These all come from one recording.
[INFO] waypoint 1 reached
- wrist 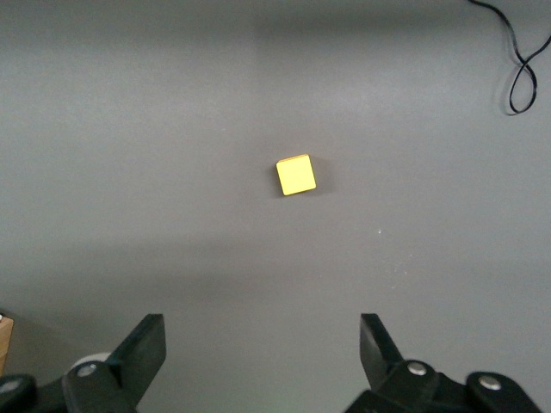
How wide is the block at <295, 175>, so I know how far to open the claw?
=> 0.054 m
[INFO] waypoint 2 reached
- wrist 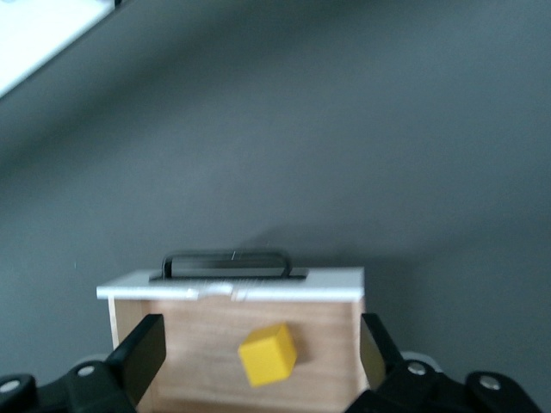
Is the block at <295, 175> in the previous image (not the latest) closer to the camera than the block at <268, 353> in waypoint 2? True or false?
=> false
